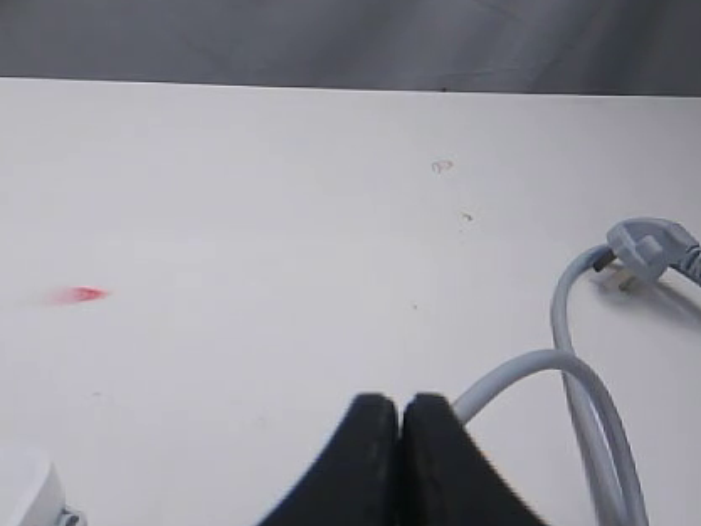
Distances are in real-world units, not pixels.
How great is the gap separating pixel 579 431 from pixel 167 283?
9.05 inches

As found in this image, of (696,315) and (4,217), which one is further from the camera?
(4,217)

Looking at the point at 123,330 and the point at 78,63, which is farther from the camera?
the point at 78,63

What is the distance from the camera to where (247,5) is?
36.21 inches

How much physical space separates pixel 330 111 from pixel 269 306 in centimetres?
25.7

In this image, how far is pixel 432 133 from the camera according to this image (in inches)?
24.37

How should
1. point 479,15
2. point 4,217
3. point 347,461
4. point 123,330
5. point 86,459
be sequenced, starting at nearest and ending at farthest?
point 347,461 → point 86,459 → point 123,330 → point 4,217 → point 479,15

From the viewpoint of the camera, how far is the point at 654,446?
35.8cm

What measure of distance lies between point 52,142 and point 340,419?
343 millimetres

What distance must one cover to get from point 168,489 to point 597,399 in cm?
19.0

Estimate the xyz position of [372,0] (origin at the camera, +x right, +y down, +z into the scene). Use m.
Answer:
(0.024, -0.288, 0.914)

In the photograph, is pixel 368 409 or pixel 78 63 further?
pixel 78 63

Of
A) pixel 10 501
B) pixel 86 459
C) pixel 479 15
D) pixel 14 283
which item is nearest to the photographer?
pixel 10 501

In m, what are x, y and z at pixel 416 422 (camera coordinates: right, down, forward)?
(0.008, 0.020, 0.105)

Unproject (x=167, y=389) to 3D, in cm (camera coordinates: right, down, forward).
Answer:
(-8.4, 5.8, 38.6)

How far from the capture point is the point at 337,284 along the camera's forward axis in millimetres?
456

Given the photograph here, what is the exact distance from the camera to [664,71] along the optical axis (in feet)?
3.098

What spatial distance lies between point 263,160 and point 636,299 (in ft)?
0.885

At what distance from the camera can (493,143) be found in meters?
0.606

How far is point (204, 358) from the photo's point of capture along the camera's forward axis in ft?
1.324

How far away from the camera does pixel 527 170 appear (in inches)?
22.50

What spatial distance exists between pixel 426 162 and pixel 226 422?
276mm

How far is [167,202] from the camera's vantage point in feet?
1.735
